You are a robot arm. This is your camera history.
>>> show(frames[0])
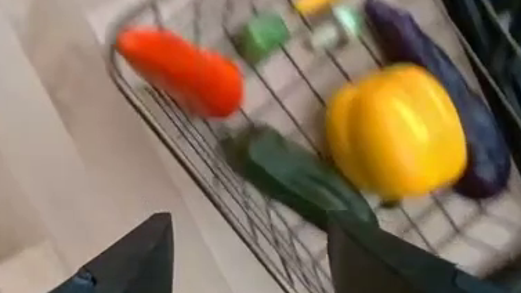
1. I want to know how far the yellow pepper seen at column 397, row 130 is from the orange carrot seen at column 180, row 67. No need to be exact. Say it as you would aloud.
Five inches.
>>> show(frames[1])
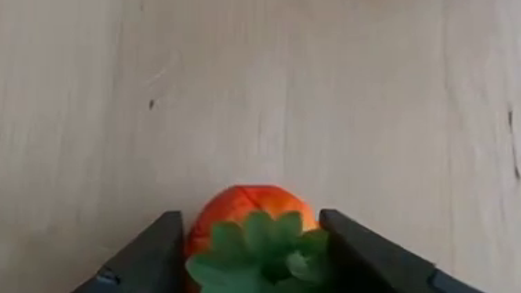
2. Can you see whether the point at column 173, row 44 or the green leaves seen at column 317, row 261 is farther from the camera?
The point at column 173, row 44.
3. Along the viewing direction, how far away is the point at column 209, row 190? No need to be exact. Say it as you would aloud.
Four inches.
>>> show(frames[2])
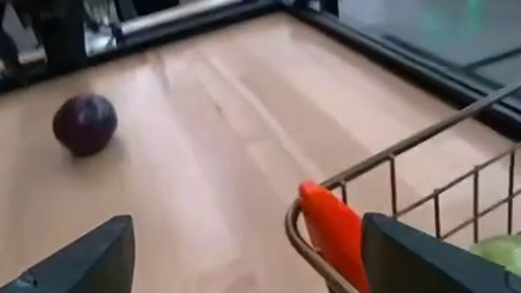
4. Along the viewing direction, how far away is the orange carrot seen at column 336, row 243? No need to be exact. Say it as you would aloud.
Seven inches.
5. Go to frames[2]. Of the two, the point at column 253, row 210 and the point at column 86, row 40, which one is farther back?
The point at column 86, row 40.
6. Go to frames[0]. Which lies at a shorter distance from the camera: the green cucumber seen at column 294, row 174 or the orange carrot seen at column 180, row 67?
The orange carrot.
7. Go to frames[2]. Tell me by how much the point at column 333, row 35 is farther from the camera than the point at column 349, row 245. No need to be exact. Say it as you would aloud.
Eighteen inches.
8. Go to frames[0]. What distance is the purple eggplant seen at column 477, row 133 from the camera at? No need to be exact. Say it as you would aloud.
Thirteen inches.
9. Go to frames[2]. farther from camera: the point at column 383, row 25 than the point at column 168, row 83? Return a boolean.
True
